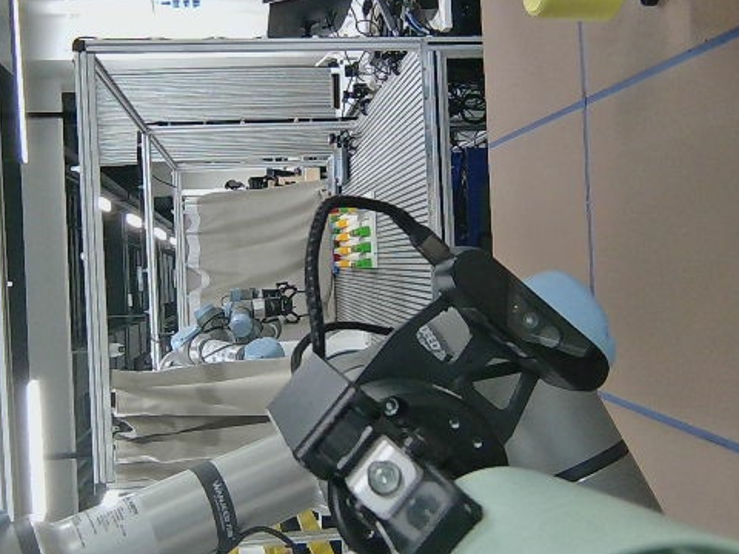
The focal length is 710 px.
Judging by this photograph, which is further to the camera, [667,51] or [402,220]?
[667,51]

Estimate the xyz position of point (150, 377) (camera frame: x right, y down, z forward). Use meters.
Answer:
(-0.577, 0.265, 1.847)

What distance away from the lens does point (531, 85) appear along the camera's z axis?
1.168 meters

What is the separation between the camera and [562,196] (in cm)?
107.8

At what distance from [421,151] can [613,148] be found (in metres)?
1.206

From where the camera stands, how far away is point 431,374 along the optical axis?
367mm

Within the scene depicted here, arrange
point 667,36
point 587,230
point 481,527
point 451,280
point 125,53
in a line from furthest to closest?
point 125,53, point 587,230, point 667,36, point 451,280, point 481,527

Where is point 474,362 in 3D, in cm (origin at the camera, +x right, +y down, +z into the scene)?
(5.4, 4.4, 37.3)

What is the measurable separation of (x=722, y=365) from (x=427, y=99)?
142.4cm

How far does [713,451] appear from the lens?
767mm

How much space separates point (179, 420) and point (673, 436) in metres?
1.324

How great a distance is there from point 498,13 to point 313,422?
1.183m

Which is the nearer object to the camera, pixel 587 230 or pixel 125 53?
pixel 587 230

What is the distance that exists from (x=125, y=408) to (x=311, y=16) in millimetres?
1605

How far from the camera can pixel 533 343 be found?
1.211ft

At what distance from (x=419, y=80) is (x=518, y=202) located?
3.059 feet

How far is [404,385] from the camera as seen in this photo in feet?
1.145

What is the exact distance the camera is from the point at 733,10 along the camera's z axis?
0.687 meters

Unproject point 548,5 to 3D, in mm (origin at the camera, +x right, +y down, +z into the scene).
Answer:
(182, -277, 732)

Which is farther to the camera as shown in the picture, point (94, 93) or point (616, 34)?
point (94, 93)

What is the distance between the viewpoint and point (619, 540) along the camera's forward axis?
0.613ft

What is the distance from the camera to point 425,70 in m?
2.009

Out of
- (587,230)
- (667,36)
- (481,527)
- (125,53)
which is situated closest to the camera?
(481,527)
